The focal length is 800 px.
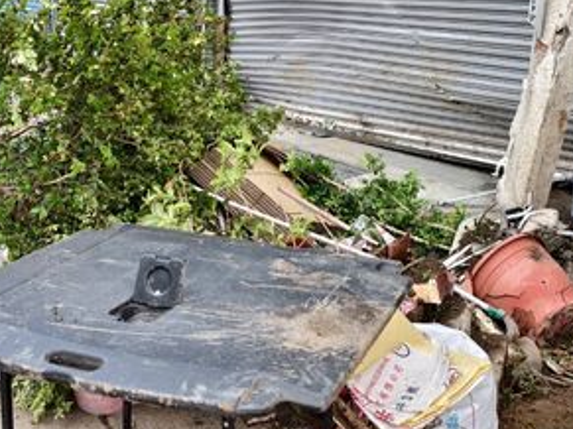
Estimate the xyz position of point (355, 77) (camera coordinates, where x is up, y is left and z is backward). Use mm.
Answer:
(1244, -624, -7157)

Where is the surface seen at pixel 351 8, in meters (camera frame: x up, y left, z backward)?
(1.85, -0.58, -7.04)

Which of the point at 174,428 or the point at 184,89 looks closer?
the point at 174,428

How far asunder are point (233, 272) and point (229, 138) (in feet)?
8.33

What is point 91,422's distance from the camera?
3476 mm

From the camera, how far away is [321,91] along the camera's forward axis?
757 centimetres

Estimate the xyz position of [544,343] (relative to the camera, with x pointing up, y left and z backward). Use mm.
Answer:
(-629, -1267, -3969)

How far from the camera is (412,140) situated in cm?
667

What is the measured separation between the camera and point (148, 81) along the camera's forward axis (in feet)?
14.5

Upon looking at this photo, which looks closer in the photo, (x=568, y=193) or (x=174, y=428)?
(x=174, y=428)

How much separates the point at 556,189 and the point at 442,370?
3.00 m

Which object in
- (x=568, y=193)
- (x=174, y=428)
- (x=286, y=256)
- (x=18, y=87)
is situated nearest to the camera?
(x=286, y=256)

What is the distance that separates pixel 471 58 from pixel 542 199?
5.51 ft

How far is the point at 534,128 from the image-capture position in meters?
4.59

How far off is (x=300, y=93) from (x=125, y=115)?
375 centimetres

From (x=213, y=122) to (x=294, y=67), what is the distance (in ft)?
10.1

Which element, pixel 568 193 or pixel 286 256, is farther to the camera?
pixel 568 193

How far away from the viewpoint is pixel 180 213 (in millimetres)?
4230

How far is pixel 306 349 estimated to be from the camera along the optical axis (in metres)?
2.07

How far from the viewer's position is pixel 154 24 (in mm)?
5021

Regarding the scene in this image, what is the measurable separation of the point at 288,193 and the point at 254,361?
2.86m

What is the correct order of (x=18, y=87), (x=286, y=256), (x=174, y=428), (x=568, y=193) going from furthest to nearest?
1. (x=568, y=193)
2. (x=18, y=87)
3. (x=174, y=428)
4. (x=286, y=256)

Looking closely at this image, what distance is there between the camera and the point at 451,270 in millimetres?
4338
